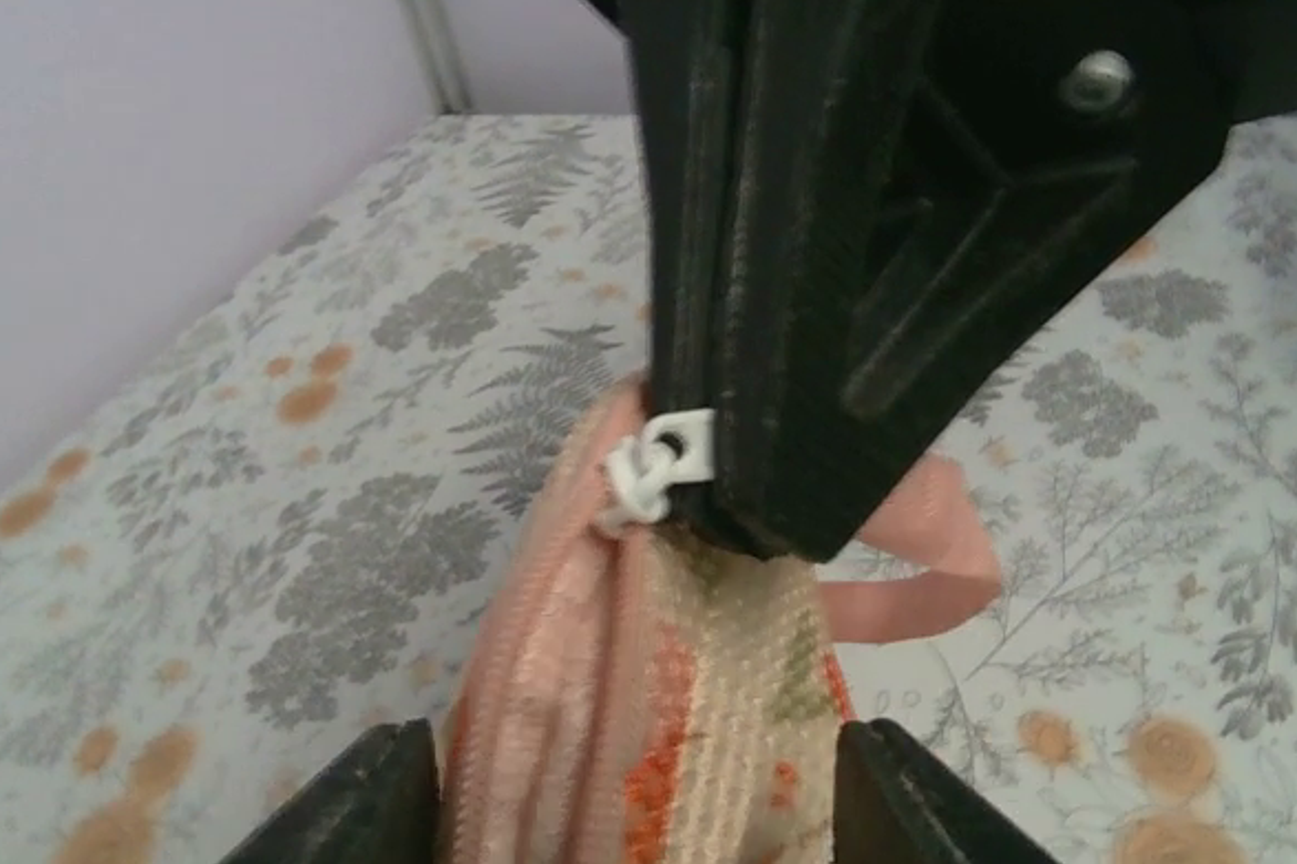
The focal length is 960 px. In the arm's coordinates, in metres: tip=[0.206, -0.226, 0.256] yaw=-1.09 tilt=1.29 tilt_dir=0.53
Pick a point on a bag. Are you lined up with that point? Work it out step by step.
Bag: at (648, 712)
Going straight down, the gripper lands at: (634, 774)
Error right in the picture ~ 0.004 m
Error up in the picture ~ 0.000 m
Picture right, in the arm's axes = (cos(yaw), sin(yaw)) = (cos(-1.09), sin(-1.09)) = (0.462, -0.887)
Picture up, in the arm's axes = (-sin(yaw), cos(yaw)) = (0.887, 0.462)
Move = error right * picture right + error up * picture up = 0.004 * (0.462, -0.887) + 0.000 * (0.887, 0.462) = (0.002, -0.004) m
New position = tip + move = (0.206, -0.226) + (0.002, -0.004) = (0.208, -0.230) m
Distance to move = sqrt(0.002**2 + (-0.004)**2) = 0.004 m
Lined up (within 0.02 m)? 0.004 < 0.02, so yes
